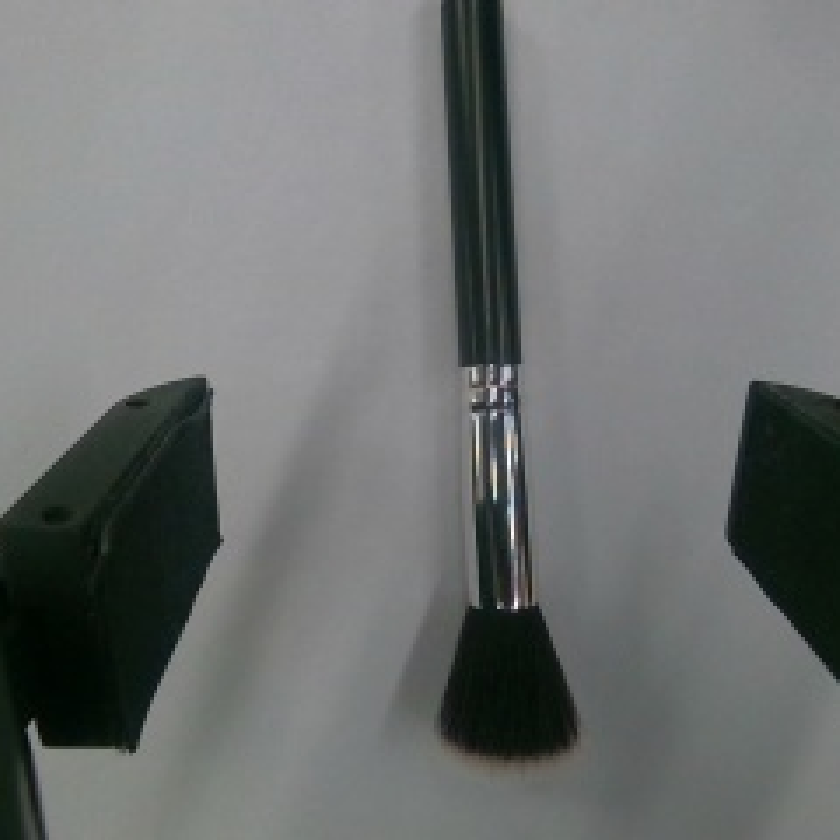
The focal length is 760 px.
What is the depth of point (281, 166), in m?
0.151
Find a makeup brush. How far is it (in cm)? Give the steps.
Position in the image: (509, 719)
Endpoints: (507, 92), (507, 757)
Size in pixels = 757 - 92 = 665 px
True size ≈ 12.6 cm
Distance from the camera = focal length * true size / size in pixels = 760 * 12.6 / 665 = 14.4 cm
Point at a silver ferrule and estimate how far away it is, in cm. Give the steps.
Position in the image: (495, 484)
Endpoints: (486, 365), (502, 606)
Size in pixels = sqrt((502 - 486)^2 + (606 - 365)^2) = 242 px
True size ≈ 4.6 cm
Distance from the camera = focal length * true size / size in pixels = 760 * 4.6 / 242 = 14.4 cm
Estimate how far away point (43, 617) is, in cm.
7.2
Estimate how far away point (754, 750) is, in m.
0.159
